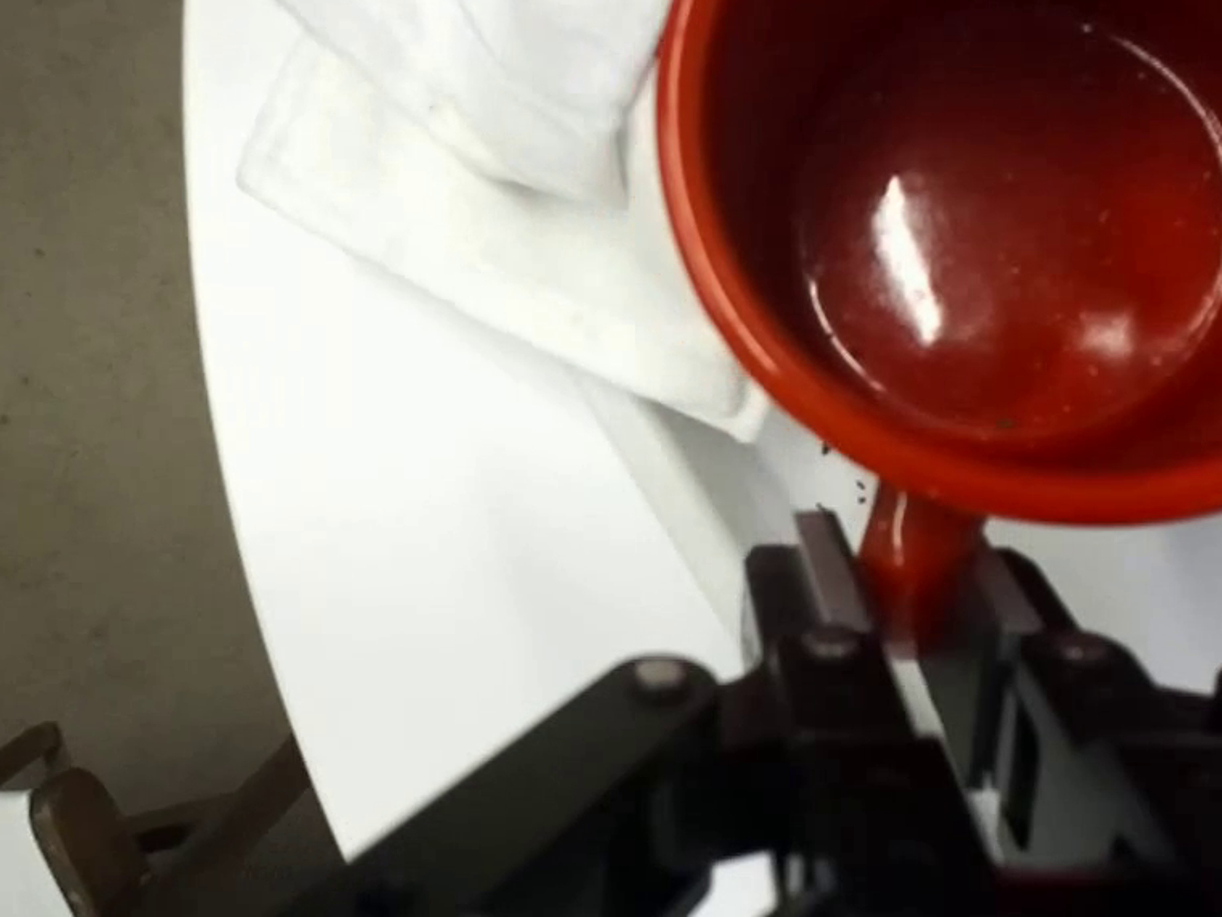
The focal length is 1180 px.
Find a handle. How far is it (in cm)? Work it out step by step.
Pixel: (922, 541)
Edges: (858, 550), (957, 584)
Apparent size = sqrt((957 - 858)^2 + (584 - 550)^2) = 105 px
Actual size ≈ 1.3 cm
Depth = focal length * actual size / apparent size = 1180 * 1.3 / 105 = 14.6 cm
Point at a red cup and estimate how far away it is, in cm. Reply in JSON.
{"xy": [1121, 142], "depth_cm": 16.2}
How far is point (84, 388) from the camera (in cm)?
128.2
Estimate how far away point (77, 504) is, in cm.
130.8
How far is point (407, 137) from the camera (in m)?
0.264
